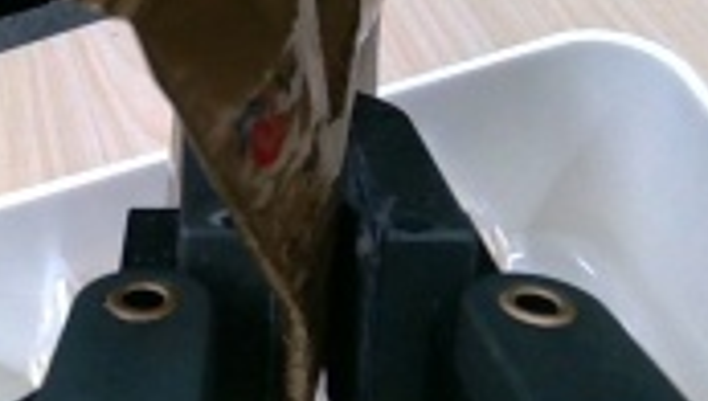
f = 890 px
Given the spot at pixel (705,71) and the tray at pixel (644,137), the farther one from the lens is the spot at pixel (705,71).
